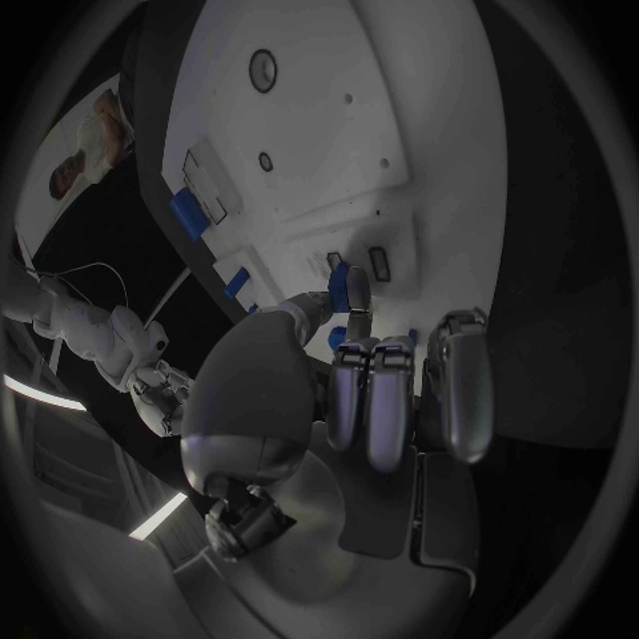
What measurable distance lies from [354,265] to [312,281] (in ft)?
0.178

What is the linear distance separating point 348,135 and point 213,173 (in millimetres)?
134

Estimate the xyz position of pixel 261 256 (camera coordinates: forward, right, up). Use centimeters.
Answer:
(20.5, -7.3, 6.2)

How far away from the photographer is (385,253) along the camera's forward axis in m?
0.106

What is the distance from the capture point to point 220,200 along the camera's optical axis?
14.2cm

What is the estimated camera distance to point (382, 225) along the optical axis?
0.095 m

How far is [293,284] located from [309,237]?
78 mm

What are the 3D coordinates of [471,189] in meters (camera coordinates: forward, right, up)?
(0.060, 0.071, 0.050)

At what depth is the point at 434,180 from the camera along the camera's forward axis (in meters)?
0.069

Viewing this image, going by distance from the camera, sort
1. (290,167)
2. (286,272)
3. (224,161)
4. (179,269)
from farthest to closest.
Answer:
(179,269)
(286,272)
(224,161)
(290,167)

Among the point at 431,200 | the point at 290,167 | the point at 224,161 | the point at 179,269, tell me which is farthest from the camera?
the point at 179,269

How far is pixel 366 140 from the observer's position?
0.068m

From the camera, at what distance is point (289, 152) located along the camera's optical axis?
0.302 ft

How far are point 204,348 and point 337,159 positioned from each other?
57.37 inches

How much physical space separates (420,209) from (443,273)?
1.45 inches

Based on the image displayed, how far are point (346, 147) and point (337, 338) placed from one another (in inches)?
6.24

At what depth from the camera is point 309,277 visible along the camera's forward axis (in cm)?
16.9

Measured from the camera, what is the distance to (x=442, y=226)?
8.1 centimetres

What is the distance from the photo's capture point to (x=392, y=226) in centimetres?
9.2

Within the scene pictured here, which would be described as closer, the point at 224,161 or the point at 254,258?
the point at 224,161

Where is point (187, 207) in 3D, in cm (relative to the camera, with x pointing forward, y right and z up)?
(18.2, -17.8, 12.0)

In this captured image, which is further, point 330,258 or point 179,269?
point 179,269

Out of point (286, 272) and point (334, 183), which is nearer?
point (334, 183)
